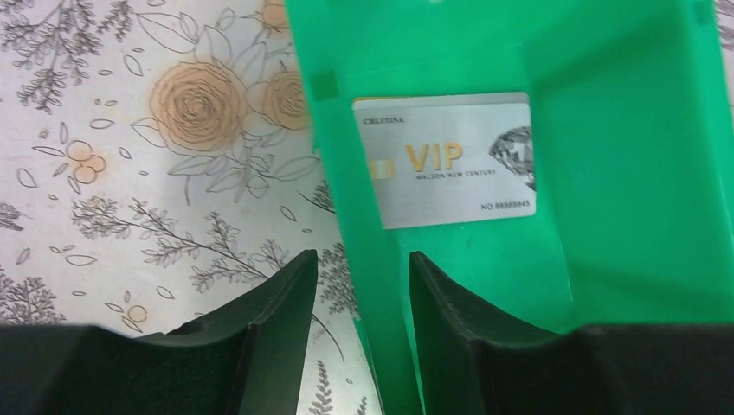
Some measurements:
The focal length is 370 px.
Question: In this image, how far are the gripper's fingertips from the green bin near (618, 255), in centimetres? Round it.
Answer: 10

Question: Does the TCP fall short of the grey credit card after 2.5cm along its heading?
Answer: Yes.

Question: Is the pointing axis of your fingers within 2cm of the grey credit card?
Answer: No.

